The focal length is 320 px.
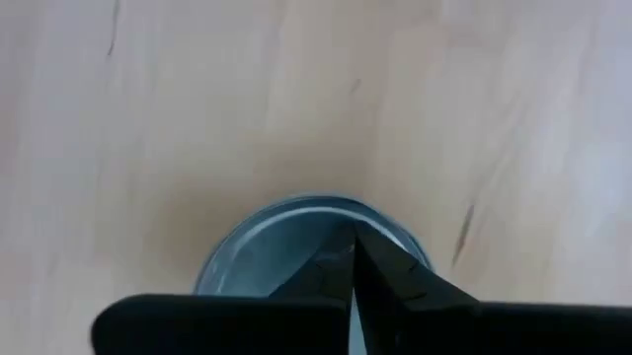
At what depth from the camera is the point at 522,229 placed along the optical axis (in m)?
0.130

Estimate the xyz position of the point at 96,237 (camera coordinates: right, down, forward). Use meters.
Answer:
(-0.081, 0.021, 0.115)

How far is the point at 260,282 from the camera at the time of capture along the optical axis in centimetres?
12.1

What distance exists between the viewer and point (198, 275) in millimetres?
119

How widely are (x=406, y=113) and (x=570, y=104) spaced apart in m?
0.069

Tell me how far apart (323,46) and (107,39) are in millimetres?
77

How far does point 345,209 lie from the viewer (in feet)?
0.391

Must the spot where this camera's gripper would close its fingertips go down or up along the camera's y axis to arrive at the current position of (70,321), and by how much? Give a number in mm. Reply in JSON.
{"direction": "down", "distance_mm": 33}

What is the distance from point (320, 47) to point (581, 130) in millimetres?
111

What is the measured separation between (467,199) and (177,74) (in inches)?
4.73

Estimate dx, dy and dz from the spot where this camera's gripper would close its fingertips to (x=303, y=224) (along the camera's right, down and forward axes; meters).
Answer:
(-0.016, -0.003, 0.008)

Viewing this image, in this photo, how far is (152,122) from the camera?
0.376ft

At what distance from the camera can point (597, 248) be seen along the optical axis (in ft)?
0.438

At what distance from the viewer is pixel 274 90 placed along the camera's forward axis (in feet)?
0.386

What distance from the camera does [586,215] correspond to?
13.2cm

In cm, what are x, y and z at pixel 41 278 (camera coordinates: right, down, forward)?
(-10.0, 3.6, 11.5)

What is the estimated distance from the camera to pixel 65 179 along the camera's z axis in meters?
0.113

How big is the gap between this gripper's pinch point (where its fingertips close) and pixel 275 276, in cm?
3.4

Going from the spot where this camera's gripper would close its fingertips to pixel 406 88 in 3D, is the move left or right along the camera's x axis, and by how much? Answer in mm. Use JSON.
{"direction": "right", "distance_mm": 23}

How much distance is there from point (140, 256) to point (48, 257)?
1.26 inches

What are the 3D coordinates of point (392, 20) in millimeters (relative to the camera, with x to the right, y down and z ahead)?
(28, -61, 120)

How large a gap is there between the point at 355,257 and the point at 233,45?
0.086 metres
